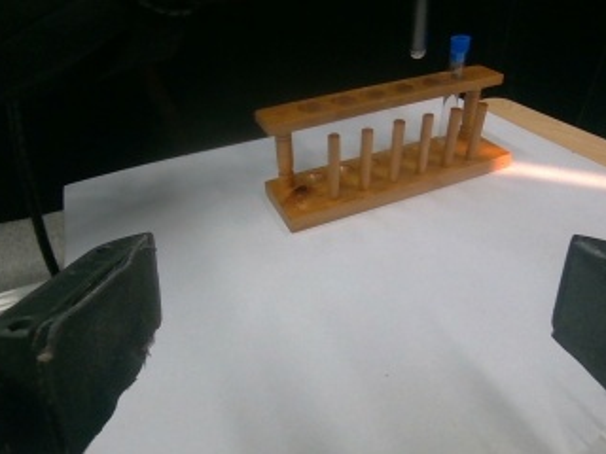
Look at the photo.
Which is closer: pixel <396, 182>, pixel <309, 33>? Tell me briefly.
Pixel <396, 182> is in front.
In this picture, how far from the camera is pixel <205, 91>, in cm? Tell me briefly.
Estimated at 107 centimetres.
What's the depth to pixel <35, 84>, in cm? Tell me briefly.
Roughly 31 centimetres.
